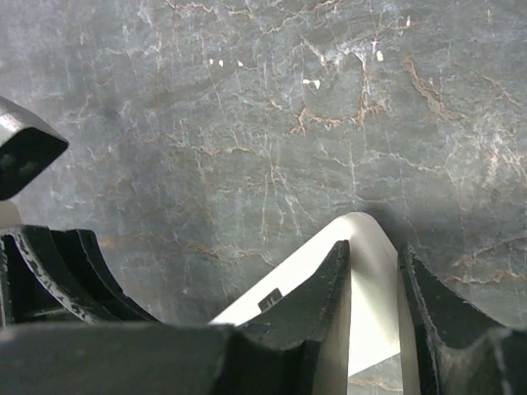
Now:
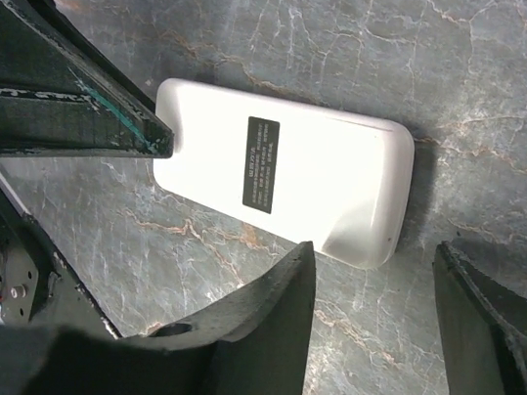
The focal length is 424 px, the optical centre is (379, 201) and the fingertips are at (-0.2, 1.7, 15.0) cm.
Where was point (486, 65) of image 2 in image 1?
[474, 199]
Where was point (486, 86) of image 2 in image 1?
[482, 218]
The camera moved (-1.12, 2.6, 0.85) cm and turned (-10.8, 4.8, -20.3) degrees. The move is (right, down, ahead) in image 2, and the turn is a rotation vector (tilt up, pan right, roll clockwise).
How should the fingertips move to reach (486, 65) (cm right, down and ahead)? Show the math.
Match in image 1: (474, 199)
Lens distortion: small
With the camera's turn undone = (474, 199) rotated by (10.8, -4.8, 20.3) degrees = (448, 147)
Shift in y = 147 − 65 = 82 px
Pixels from centre = 147 − 201 = -54 px
Depth = (focal length × move down − pixels from centre × move ahead) / shift = (424 × 2.6 − (-54) × 0.85) / 82 = (1102.4 − (-45.9)) / 82 = 1148.3 / 82 = 14.0 cm
Right of the camera = (x − centre x) × depth / focal length = (486 − 379) × 14.0 / 424 = 3.5 cm
Down from the camera = (y − centre y) × depth / focal length = (65 − 201) × 14.0 / 424 = -4.5 cm
From the fingertips = (right, down, depth) − fingertips = (3.5, -4.5, 14.0) − (-0.2, 1.7, 15.0) = (3.7, -6.2, -1.0) cm
Between the fingers? no
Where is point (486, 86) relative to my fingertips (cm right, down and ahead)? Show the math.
Match in image 1: (482, 218)
Lens distortion: small
With the camera's turn undone = (482, 218) rotated by (10.8, -4.8, 20.3) degrees = (448, 168)
Shift in y = 168 − 86 = 82 px
Pixels from centre = 168 − 201 = -33 px
Depth = (focal length × move down − pixels from centre × move ahead) / shift = (424 × 2.6 − (-33) × 0.85) / 82 = (1102.4 − (-28.05)) / 82 = 1130.45 / 82 = 13.8 cm
Right of the camera = (x − centre x) × depth / focal length = (486 − 379) × 13.8 / 424 = 3.5 cm
Down from the camera = (y − centre y) × depth / focal length = (86 − 201) × 13.8 / 424 = -3.7 cm
From the fingertips = (right, down, depth) − fingertips = (3.5, -3.7, 13.8) − (-0.2, 1.7, 15.0) = (3.7, -5.4, -1.2) cm
Between the fingers? no
